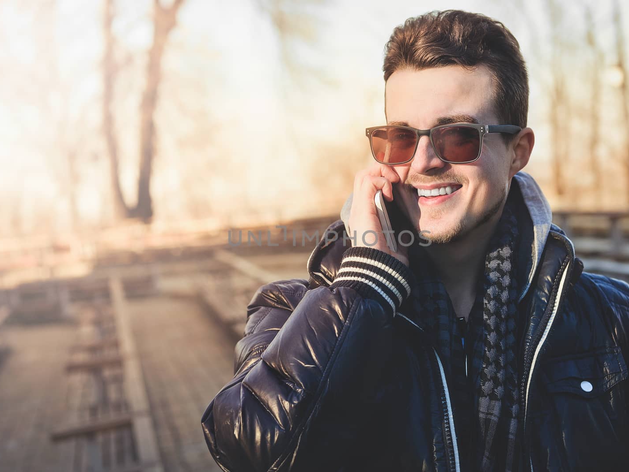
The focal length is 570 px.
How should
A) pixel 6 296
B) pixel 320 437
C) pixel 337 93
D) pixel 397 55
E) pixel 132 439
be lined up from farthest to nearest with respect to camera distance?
pixel 337 93 > pixel 6 296 > pixel 132 439 > pixel 397 55 > pixel 320 437

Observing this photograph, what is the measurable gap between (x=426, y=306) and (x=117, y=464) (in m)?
3.10

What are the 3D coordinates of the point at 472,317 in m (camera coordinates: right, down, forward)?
(0.33, 0.17, 1.20)

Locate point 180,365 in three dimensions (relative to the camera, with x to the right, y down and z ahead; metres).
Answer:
(-1.40, 1.35, 6.00)

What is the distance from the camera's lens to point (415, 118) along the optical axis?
114cm

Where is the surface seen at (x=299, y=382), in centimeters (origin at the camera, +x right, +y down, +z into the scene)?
(-2, 24, 94)

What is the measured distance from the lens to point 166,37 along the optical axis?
1431cm

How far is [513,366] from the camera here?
1.12 m

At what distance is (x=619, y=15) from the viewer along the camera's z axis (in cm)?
835

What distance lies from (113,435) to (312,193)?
18.6 metres

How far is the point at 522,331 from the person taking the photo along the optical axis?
1170 millimetres

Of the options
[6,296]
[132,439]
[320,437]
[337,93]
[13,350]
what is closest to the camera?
[320,437]

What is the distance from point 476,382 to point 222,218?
13.5 metres

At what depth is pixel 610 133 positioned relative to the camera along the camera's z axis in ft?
53.3

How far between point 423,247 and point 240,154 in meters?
25.8

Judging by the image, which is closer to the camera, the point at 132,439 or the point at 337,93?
the point at 132,439

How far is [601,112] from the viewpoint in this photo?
16.0m

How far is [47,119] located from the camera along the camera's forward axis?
2011 centimetres

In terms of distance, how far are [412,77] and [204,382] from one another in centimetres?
474

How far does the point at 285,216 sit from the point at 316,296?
13641mm

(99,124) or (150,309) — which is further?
(99,124)

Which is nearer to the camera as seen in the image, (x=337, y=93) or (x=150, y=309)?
(x=150, y=309)

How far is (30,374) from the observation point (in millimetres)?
7612
